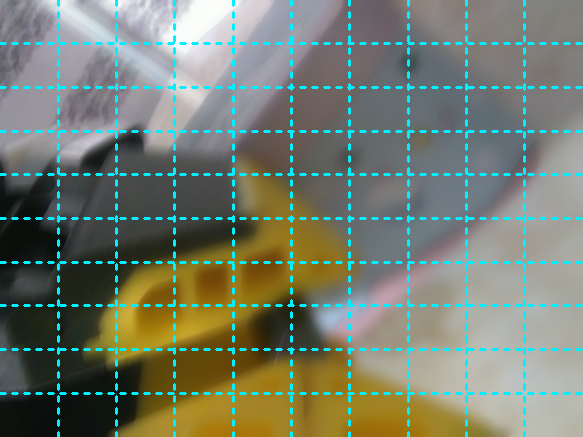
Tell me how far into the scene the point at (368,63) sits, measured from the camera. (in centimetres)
14 centimetres.
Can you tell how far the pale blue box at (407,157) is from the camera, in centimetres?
15 centimetres.
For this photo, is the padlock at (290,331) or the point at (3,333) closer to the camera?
The point at (3,333).
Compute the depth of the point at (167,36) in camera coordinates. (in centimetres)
75 centimetres.
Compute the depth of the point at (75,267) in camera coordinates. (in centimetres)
10 centimetres.
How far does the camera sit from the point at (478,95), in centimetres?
15 centimetres.
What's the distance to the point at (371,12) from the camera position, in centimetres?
13 centimetres.
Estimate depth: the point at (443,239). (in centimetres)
17 centimetres.
